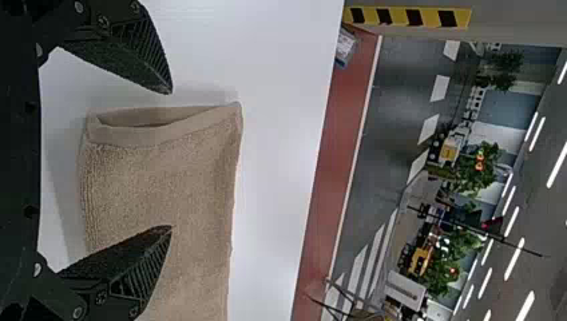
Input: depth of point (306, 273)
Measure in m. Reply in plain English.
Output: The depth of point (306, 273) is 3.00m.
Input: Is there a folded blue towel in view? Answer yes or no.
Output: No.
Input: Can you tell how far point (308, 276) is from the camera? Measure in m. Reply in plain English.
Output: Point (308, 276) sits 3.07m from the camera.
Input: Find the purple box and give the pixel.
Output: I can't answer that: there isn't a purple box in the photo.
